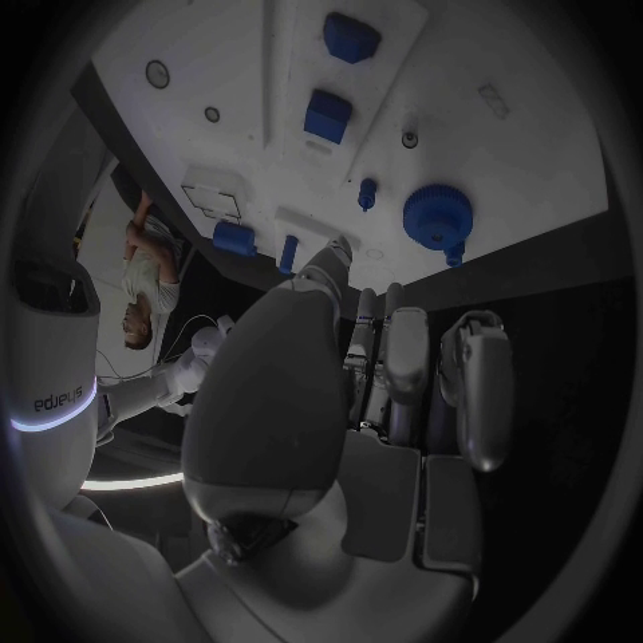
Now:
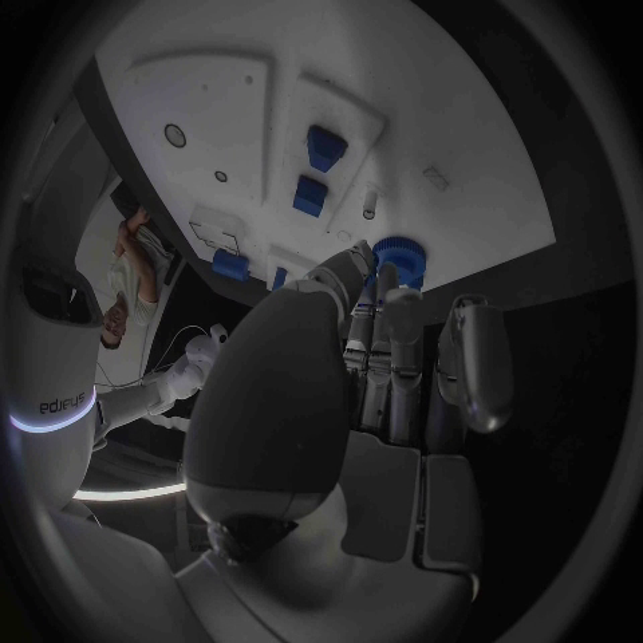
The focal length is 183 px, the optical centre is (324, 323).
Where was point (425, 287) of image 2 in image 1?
[466, 256]
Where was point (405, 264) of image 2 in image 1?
[449, 220]
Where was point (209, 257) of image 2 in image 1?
[210, 233]
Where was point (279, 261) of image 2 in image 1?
[289, 228]
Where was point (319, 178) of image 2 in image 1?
[340, 92]
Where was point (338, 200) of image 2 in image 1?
[365, 127]
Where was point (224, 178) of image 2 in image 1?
[216, 117]
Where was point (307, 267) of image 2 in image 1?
[322, 233]
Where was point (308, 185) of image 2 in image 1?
[325, 104]
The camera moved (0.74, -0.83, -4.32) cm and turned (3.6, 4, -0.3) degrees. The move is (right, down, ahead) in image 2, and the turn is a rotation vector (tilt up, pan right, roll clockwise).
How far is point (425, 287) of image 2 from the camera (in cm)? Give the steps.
Same point in image 1: (466, 256)
Lens distortion: too large to triangulate
Depth: about 21.7 cm
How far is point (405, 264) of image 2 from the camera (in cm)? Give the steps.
Same point in image 1: (449, 220)
Lens distortion: too large to triangulate
Depth: about 16.4 cm
